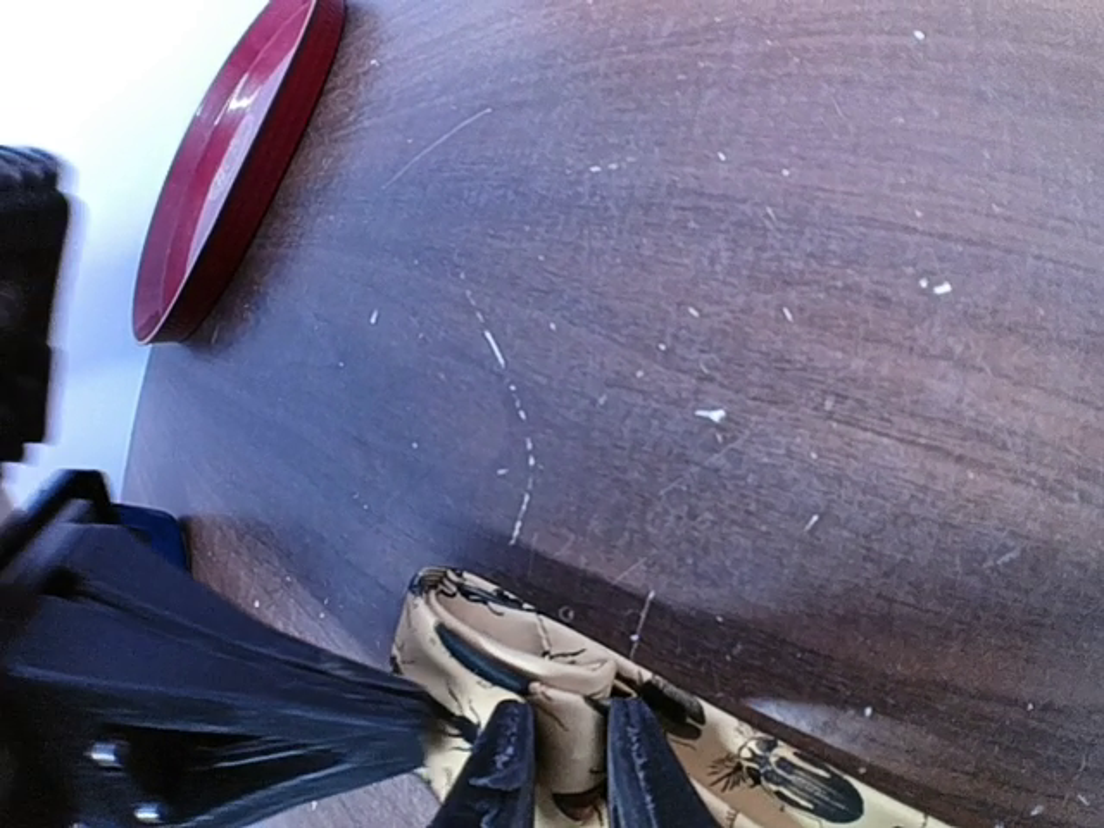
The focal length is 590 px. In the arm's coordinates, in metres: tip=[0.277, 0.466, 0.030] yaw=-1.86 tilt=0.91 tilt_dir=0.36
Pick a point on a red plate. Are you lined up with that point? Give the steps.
Red plate: pixel (190, 276)
Going straight down, the gripper lands at: (568, 725)
Error right in the image ≈ -0.241 m
Error up in the image ≈ 0.175 m
Image right, in the arm's axes = (cos(yaw), sin(yaw)) = (cos(-1.86), sin(-1.86)) = (-0.285, -0.958)
Image up, in the arm's axes = (-sin(yaw), cos(yaw)) = (0.958, -0.285)
Move = error right * image right + error up * image up = -0.241 * (-0.285, -0.958) + 0.175 * (0.958, -0.285) = (0.236, 0.181) m
Target = tip + move = (0.277, 0.466) + (0.236, 0.181) = (0.513, 0.647) m
Distance to move = sqrt(0.236^2 + 0.181^2) = 0.297 m
Lined up (within 0.02 m)? 0.297 >= 0.02, so no
